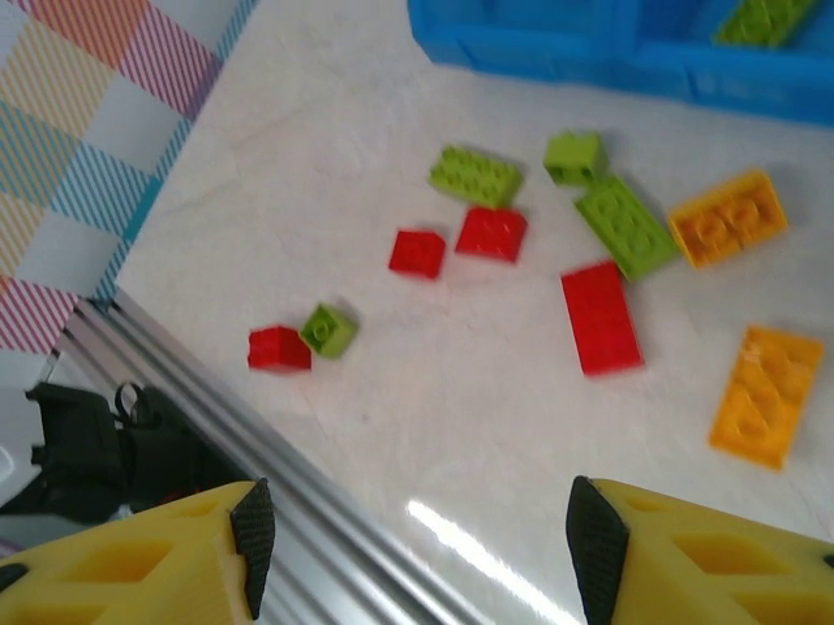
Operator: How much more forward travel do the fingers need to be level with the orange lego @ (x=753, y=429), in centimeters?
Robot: Roughly 12.4 centimeters ahead of the tips.
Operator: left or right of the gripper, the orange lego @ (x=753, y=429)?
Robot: I'm going with right.
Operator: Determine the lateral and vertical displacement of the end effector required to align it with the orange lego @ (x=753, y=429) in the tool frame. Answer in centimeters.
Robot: It's 16.0 centimeters right and 8.2 centimeters down.
